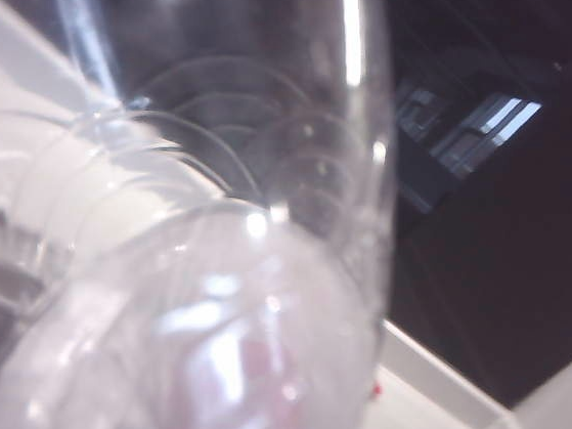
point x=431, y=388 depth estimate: 26.9 inches
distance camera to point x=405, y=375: 26.4 inches
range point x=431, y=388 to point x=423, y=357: 2.2 inches
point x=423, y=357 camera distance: 26.1 inches
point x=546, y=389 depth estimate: 26.0 inches
